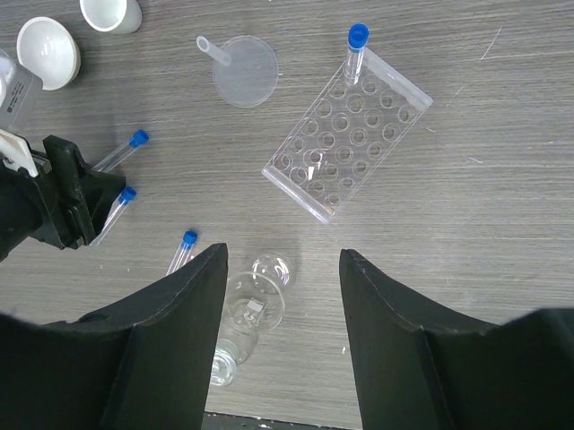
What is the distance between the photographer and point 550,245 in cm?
30.9

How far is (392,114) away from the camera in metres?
0.311

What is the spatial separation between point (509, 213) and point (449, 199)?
53 mm

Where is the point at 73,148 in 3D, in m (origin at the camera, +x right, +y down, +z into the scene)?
(-0.157, -0.048, 0.254)

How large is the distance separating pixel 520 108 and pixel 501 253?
127 millimetres

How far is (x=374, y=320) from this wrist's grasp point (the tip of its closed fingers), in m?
0.064

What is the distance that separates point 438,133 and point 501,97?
0.058 m

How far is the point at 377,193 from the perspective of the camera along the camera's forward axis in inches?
12.88

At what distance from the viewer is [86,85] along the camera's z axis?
357 mm

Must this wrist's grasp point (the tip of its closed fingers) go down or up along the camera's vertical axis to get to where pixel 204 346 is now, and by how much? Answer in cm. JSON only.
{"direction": "down", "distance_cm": 2.4}

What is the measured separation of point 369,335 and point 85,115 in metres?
0.381

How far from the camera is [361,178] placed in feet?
1.072

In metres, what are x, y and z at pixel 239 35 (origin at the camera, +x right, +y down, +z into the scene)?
(-0.045, -0.165, 0.321)

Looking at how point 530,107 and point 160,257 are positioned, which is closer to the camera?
point 530,107

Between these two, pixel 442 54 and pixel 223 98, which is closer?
pixel 442 54

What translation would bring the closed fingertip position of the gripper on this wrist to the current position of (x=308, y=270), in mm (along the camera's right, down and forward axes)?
(23, 39, 205)

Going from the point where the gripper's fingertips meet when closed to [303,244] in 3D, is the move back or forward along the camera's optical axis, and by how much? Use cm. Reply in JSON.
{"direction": "forward", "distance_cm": 20.1}

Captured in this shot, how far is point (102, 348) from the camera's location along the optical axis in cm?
5.1

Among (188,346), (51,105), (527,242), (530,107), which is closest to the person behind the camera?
(188,346)

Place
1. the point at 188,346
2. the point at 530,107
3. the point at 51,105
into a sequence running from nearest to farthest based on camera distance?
the point at 188,346
the point at 530,107
the point at 51,105

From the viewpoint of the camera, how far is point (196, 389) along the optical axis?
0.103 meters

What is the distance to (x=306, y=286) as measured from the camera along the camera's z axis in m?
0.358

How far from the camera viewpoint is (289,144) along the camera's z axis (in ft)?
1.090

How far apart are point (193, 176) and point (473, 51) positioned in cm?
27.7

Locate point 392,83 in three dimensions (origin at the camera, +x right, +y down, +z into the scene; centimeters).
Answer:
(9.1, -11.4, 30.5)

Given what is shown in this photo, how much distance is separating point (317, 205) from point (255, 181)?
0.214 ft

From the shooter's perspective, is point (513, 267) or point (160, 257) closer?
point (513, 267)
